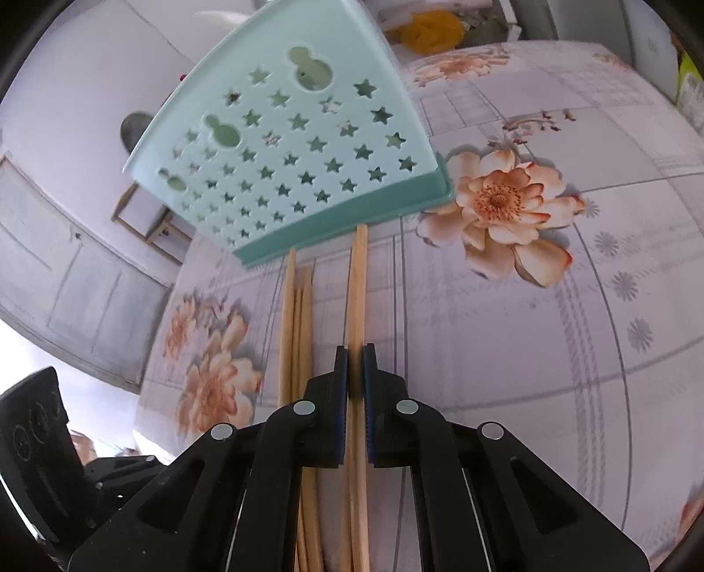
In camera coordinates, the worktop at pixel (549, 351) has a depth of 9.0 centimeters.
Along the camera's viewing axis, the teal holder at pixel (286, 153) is 13.1 centimeters out.
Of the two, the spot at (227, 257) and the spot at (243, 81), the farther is the spot at (227, 257).
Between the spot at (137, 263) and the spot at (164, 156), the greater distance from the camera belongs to the spot at (137, 263).
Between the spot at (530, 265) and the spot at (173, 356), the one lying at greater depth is the spot at (173, 356).
